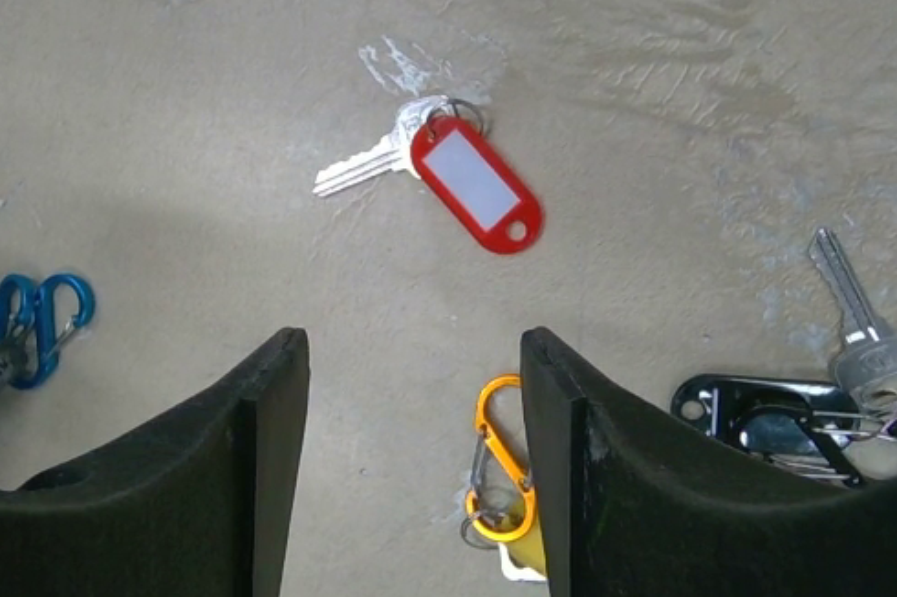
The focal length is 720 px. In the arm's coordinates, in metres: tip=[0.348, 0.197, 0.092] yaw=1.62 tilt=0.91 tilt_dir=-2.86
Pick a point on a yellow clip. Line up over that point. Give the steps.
Yellow clip: pixel (489, 440)
Spot straight below the gripper: (488, 311)
Gap right in the image ≈ 0.001 m
Gap up in the image ≈ -0.039 m
Image right, in the arm's axes = (cos(yaw), sin(yaw)) = (cos(1.62), sin(1.62)) = (-0.049, 0.999)
Image up, in the arm's axes = (-sin(yaw), cos(yaw)) = (-0.999, -0.049)
Move = gap right × image right + gap up × image up = 0.001 × (-0.049, 0.999) + (-0.039) × (-0.999, -0.049) = (0.039, 0.003) m
Target = tip + move = (0.348, 0.197) + (0.039, 0.003) = (0.387, 0.200) m
Length of the move = √(0.039² + 0.003²) = 0.039 m
Lined up already (within 0.02 m)? 0.039 ≥ 0.02, so no
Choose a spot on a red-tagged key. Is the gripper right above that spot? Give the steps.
Red-tagged key: pixel (453, 156)
Spot straight below the gripper: (488, 311)
Gap right in the image ≈ -0.010 m
Gap up in the image ≈ 0.048 m
Image right, in the arm's axes = (cos(yaw), sin(yaw)) = (cos(1.62), sin(1.62)) = (-0.049, 0.999)
Image up, in the arm's axes = (-sin(yaw), cos(yaw)) = (-0.999, -0.049)
Move = gap right × image right + gap up × image up = -0.010 × (-0.049, 0.999) + 0.048 × (-0.999, -0.049) = (-0.047, -0.012) m
Target = tip + move = (0.348, 0.197) + (-0.047, -0.012) = (0.301, 0.185) m
Length of the move = √((-0.047)² + (-0.012)²) = 0.049 m
Lined up (within 0.02 m)? 0.049 ≥ 0.02, so no
